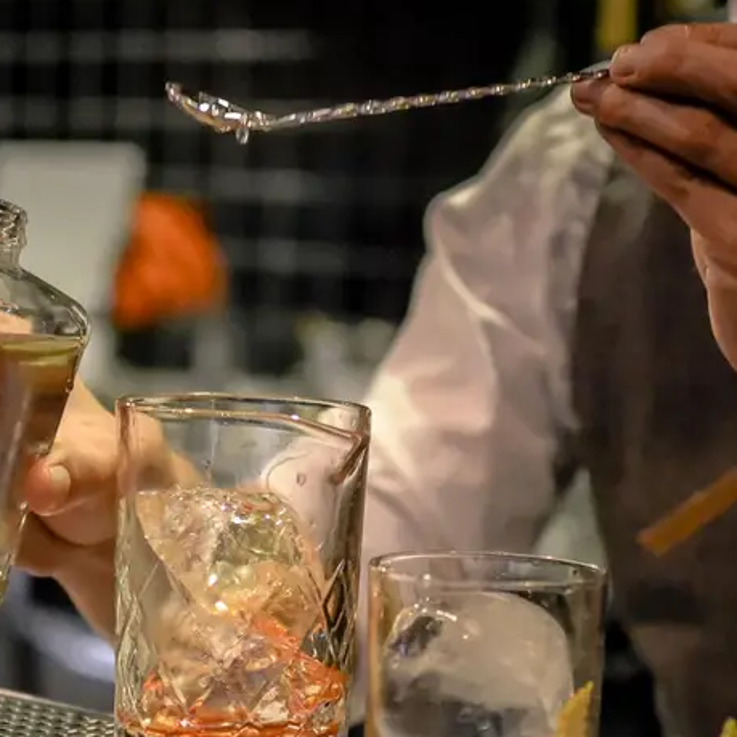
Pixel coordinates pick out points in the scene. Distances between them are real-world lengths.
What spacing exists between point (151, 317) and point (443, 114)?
0.64 metres

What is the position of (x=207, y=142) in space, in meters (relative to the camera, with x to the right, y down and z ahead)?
(-0.30, -0.42, 2.99)

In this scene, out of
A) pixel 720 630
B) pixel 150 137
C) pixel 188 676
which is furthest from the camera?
pixel 150 137

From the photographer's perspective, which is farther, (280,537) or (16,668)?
(16,668)

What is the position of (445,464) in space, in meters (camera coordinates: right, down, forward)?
(0.06, 0.08, 1.35)

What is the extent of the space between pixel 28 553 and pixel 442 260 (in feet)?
1.66

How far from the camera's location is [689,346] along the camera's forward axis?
127 cm

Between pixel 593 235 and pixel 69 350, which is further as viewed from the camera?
pixel 593 235

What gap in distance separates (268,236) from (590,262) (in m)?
1.63

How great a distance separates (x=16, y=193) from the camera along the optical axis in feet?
10.1

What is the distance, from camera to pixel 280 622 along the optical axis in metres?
0.73

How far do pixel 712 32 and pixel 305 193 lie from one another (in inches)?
81.7

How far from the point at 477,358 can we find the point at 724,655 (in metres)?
0.32

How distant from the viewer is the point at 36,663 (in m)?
2.53

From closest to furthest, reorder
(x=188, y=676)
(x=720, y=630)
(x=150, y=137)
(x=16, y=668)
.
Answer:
1. (x=188, y=676)
2. (x=720, y=630)
3. (x=16, y=668)
4. (x=150, y=137)

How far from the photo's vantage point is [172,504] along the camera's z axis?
0.75 m

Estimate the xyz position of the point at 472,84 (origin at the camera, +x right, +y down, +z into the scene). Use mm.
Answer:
(171, -466, 2673)

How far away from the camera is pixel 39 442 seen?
80cm

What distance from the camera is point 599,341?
4.34 feet

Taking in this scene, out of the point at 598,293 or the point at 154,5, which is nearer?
the point at 598,293

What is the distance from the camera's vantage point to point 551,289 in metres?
1.35

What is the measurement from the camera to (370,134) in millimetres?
2802

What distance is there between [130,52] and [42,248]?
1.31ft
